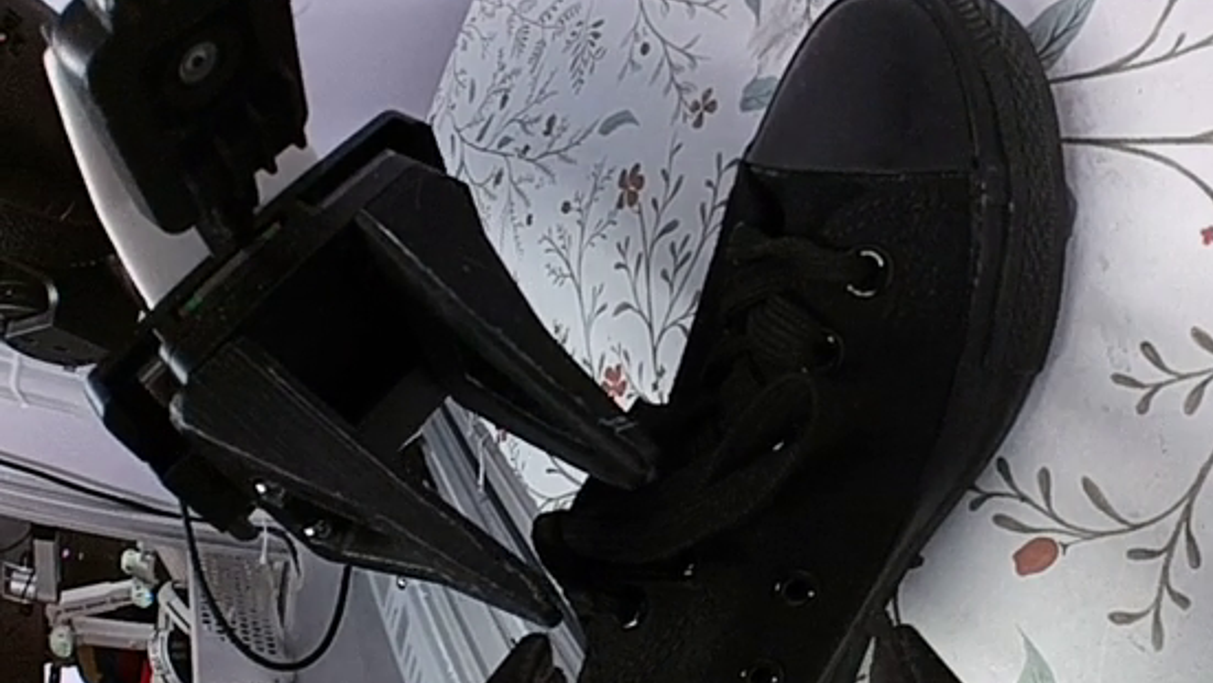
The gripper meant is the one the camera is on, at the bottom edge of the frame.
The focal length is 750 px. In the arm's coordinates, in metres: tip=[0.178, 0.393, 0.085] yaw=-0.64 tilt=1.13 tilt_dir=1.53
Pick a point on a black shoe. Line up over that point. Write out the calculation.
Black shoe: at (872, 333)
Spot straight below the gripper: (998, 616)
Offset right in the picture ≈ 0.004 m
Offset up in the picture ≈ 0.053 m
Picture right, in the arm's axes = (cos(yaw), sin(yaw)) = (cos(-0.64), sin(-0.64)) = (0.802, -0.597)
Picture up, in the arm's axes = (-sin(yaw), cos(yaw)) = (0.597, 0.802)
Move = offset right × picture right + offset up × picture up = 0.004 × (0.802, -0.597) + 0.053 × (0.597, 0.802) = (0.035, 0.040) m
New position = tip + move = (0.178, 0.393) + (0.035, 0.040) = (0.213, 0.433) m
Distance to move = √(0.035² + 0.040²) = 0.053 m
Lined up already (within 0.02 m)? 0.053 ≥ 0.02, so no
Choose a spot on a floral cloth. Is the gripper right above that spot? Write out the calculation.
Floral cloth: at (1167, 591)
Spot straight below the gripper: (998, 616)
Offset right in the picture ≈ 0.037 m
Offset up in the picture ≈ 0.002 m
Picture right, in the arm's axes = (cos(yaw), sin(yaw)) = (cos(-0.64), sin(-0.64)) = (0.802, -0.597)
Picture up, in the arm's axes = (-sin(yaw), cos(yaw)) = (0.597, 0.802)
Move = offset right × picture right + offset up × picture up = 0.037 × (0.802, -0.597) + 0.002 × (0.597, 0.802) = (0.031, -0.020) m
New position = tip + move = (0.178, 0.393) + (0.031, -0.020) = (0.209, 0.373) m
Distance to move = √(0.031² + (-0.020)²) = 0.037 m
Lined up (within 0.02 m)? 0.037 ≥ 0.02, so no
